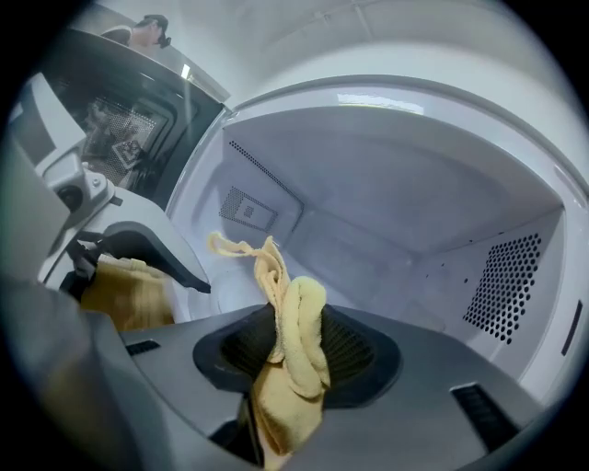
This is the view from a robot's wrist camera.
The additional distance from the camera to pixel 396,306, beyond pixel 179,215, is 4.9 centimetres.
Measured from the camera, the microwave at 386,184 is 10.1 centimetres away.
The camera's distance to pixel 343,115 comes out to 6.1 centimetres.
Checking pixel 180,311 against pixel 341,235, the farther from the camera turns out to be pixel 341,235.
From pixel 180,311 to the microwave at 386,184 it is 20.9 centimetres.
